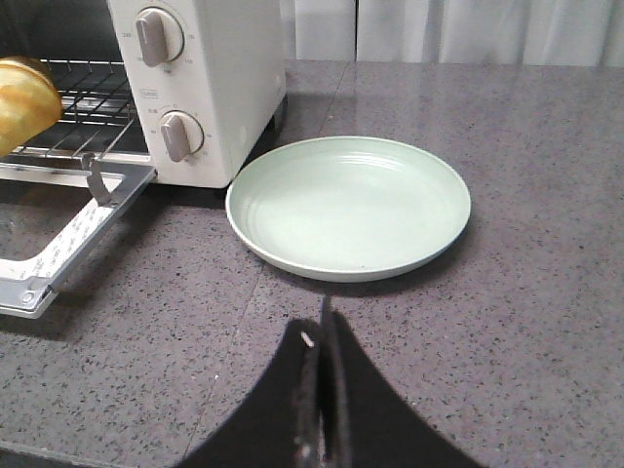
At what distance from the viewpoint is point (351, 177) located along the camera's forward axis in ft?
1.473

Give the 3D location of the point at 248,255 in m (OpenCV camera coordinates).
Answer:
(-0.047, 0.026, 0.374)

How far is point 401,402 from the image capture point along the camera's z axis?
0.077 meters

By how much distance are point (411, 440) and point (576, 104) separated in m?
0.603

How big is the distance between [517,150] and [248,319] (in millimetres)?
329

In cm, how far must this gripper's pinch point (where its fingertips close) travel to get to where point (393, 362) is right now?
18.8

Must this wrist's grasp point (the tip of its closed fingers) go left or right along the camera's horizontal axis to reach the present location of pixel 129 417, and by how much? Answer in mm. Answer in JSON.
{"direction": "left", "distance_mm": 103}

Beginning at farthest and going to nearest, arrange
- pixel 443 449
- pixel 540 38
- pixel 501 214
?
1. pixel 540 38
2. pixel 501 214
3. pixel 443 449

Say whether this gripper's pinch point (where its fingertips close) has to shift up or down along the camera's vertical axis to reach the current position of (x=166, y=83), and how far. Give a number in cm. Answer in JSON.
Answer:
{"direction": "up", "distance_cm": 13.4}

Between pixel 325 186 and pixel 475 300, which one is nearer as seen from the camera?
pixel 475 300

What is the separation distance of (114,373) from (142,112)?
0.637 feet

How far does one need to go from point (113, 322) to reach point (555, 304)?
296 millimetres

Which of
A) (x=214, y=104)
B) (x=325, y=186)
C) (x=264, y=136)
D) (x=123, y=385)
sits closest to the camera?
(x=123, y=385)

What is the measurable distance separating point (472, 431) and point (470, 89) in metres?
0.473

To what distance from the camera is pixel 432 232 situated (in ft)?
1.230

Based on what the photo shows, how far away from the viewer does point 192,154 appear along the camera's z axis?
387 millimetres

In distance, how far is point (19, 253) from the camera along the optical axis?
39.0cm

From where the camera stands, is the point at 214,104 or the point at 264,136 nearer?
the point at 214,104

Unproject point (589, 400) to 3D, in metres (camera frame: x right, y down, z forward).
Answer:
(0.154, 0.097, 0.266)

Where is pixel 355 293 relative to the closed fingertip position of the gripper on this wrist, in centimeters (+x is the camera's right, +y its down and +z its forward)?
(3.0, 1.8, 22.0)

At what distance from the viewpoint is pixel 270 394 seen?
3.15 inches

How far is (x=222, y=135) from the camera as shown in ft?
1.239

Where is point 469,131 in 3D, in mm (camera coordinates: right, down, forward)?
(174, -99, 523)

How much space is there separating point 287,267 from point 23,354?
0.575ft

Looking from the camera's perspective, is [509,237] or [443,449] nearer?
[443,449]

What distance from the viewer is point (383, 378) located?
0.085 m

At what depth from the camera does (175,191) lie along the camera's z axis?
1.481 ft
